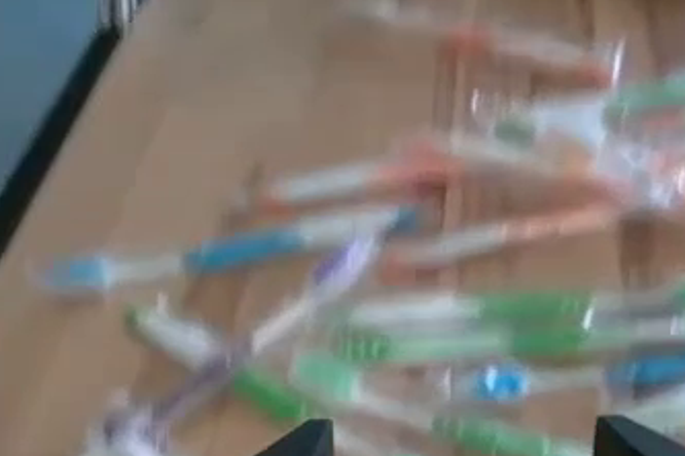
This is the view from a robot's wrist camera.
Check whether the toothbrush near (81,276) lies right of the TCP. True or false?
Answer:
False
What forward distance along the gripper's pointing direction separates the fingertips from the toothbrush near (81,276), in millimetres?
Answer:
220 millimetres
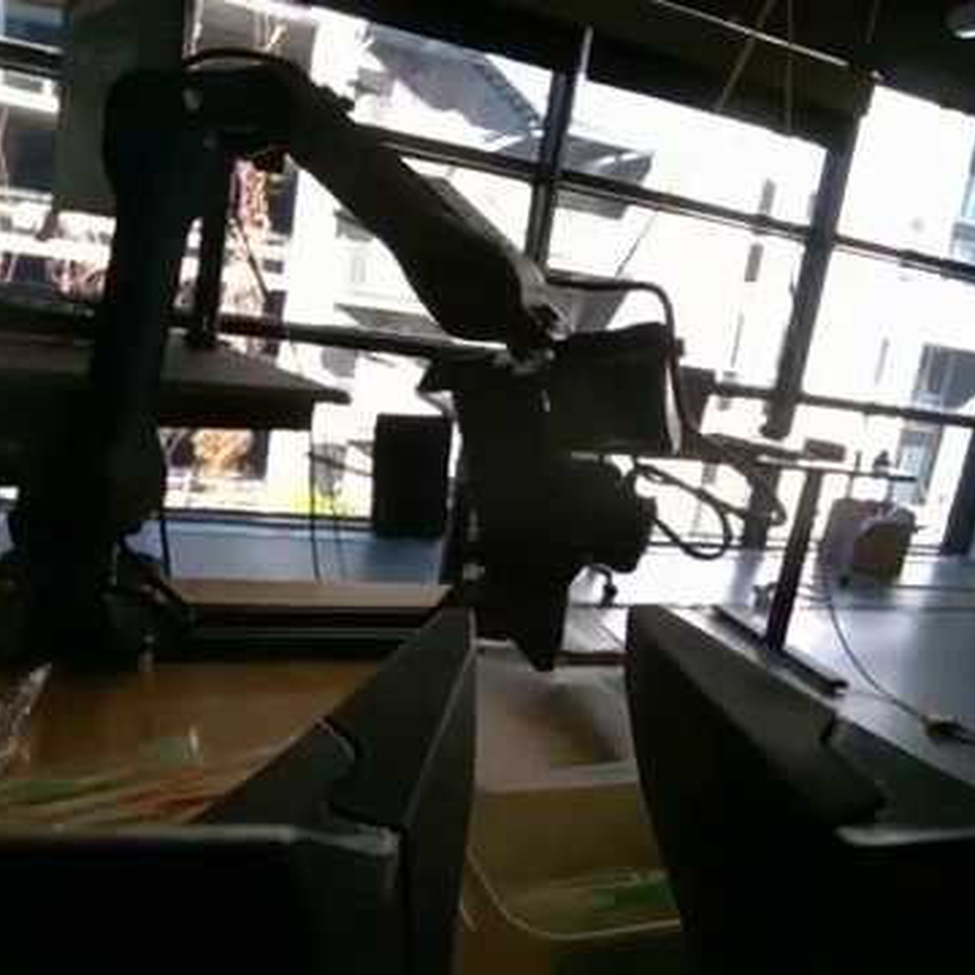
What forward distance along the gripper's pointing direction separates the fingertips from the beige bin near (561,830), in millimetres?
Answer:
295 millimetres
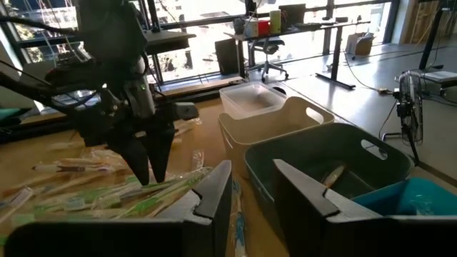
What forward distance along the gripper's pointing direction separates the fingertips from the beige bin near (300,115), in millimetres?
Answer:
396 millimetres
